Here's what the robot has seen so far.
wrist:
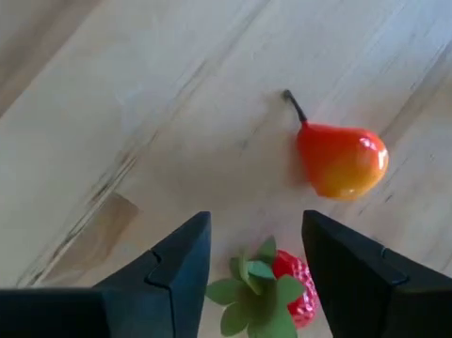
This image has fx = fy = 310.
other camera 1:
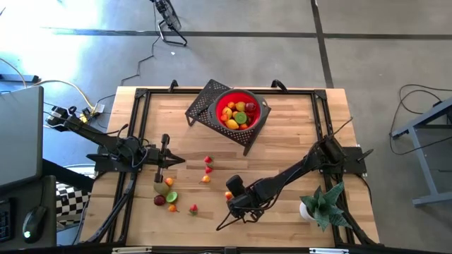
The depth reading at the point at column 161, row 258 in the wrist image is 6.9 centimeters.
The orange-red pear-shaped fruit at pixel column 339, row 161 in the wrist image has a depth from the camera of 11.2 centimeters.
